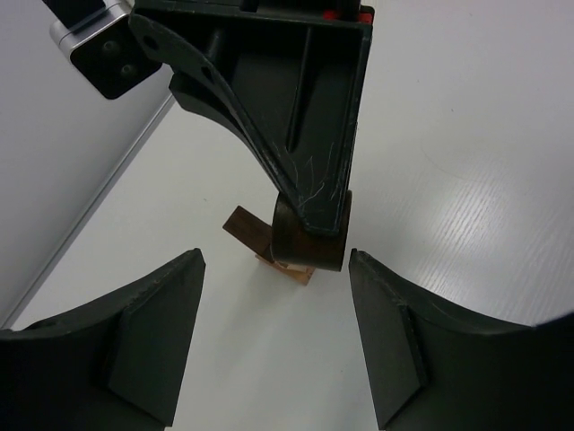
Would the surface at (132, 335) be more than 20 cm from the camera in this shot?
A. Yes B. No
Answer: B
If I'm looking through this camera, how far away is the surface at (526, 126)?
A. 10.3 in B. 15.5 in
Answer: B
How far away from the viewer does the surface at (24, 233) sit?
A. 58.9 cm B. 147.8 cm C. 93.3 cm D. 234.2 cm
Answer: A
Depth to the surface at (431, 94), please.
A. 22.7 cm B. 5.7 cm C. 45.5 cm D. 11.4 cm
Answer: C
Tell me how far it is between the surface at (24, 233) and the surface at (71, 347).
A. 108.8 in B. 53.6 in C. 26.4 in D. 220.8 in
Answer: C
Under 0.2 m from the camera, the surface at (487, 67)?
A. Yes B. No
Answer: B
